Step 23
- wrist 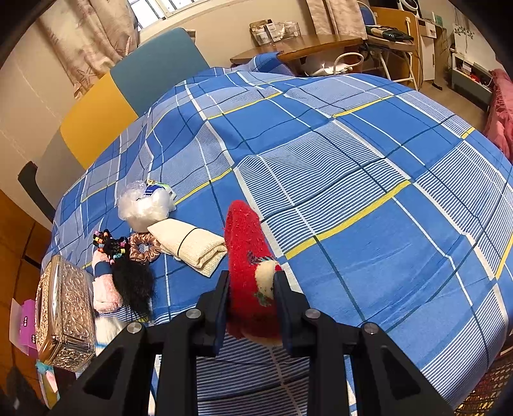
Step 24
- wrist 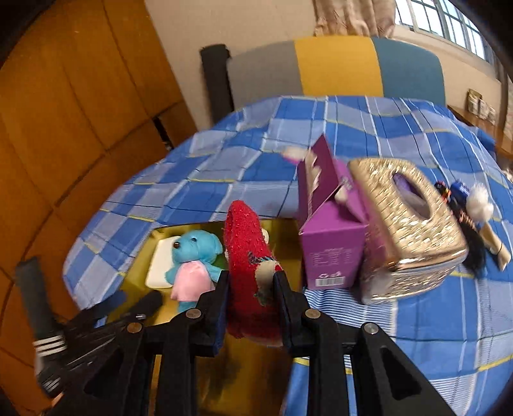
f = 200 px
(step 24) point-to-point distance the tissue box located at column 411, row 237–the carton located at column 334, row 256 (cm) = 7.8
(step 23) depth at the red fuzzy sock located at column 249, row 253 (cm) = 11.4
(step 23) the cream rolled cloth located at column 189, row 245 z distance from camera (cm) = 19.8
